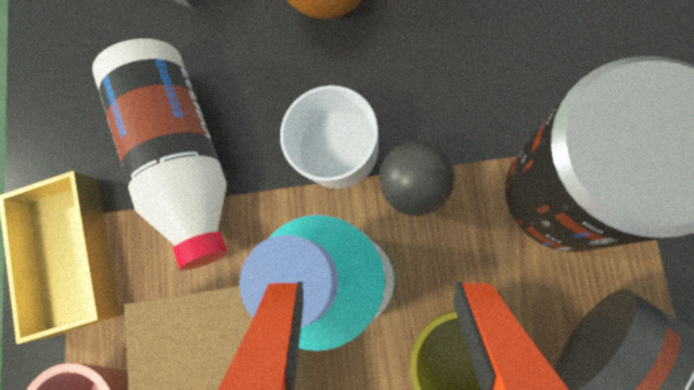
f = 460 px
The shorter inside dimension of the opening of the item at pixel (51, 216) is 2.1 inches.
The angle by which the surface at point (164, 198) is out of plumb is 62 deg.
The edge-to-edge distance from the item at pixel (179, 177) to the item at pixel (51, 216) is 1.6 inches.
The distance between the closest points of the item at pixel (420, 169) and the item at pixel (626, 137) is 1.3 inches.
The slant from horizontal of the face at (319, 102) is 86 deg.
